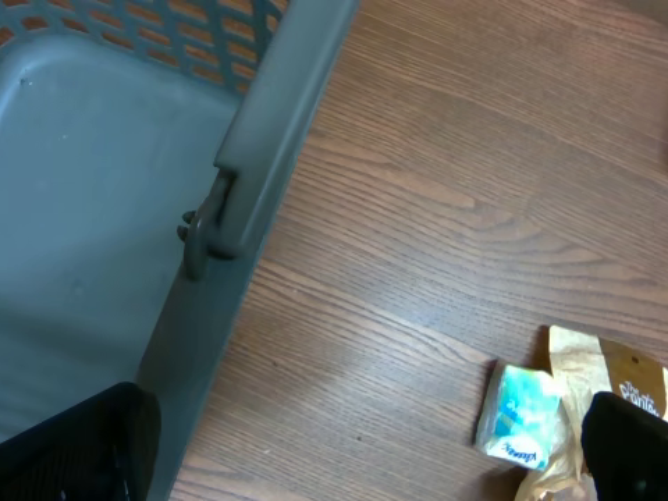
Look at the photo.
Suppose someone pokes the grey basket near x=91, y=96 so it slides left in the picture; does it go away from the centre or toward the centre of the frame? away from the centre
Suppose you stand behind the camera facing the same way. Which shoulder, left or right, is the grey basket near x=91, y=96 closer to? left
With pixel x increasing to the right, is the green packet near x=518, y=419's x-coordinate minus the image centre's x positive or negative? positive
